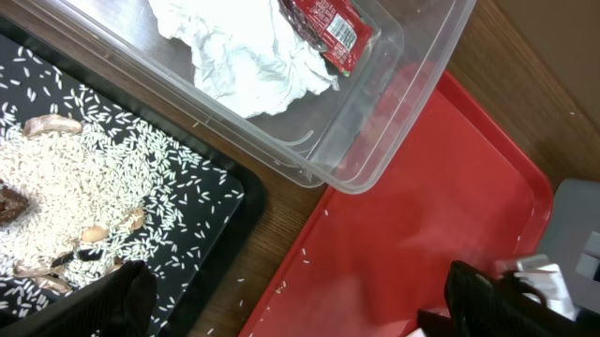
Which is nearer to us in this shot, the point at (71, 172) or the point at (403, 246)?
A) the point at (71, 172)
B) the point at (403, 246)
A) the point at (71, 172)
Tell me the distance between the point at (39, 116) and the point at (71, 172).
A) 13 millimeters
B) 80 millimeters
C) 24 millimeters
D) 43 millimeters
D) 43 millimeters
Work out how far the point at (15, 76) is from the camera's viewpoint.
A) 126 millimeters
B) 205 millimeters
B) 205 millimeters
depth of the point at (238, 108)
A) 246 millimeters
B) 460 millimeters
A) 246 millimeters
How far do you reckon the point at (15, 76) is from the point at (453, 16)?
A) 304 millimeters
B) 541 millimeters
A) 304 millimeters
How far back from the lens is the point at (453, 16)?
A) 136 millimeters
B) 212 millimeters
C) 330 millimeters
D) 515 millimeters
B) 212 millimeters
